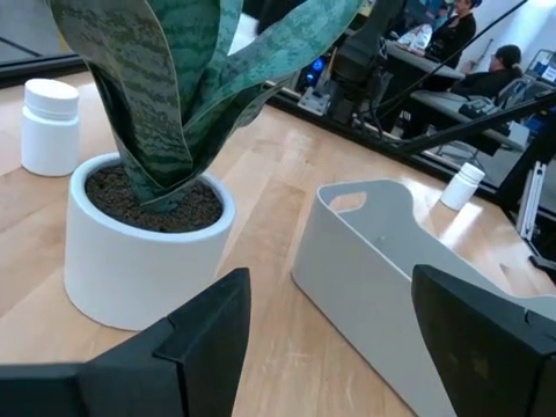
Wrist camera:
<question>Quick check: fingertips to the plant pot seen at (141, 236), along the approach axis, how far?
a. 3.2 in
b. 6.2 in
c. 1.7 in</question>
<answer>a</answer>
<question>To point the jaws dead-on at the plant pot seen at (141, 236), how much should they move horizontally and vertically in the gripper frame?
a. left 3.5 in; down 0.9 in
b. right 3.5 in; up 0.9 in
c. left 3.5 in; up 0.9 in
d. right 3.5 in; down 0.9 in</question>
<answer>a</answer>
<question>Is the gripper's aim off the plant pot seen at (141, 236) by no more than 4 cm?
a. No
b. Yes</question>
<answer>a</answer>
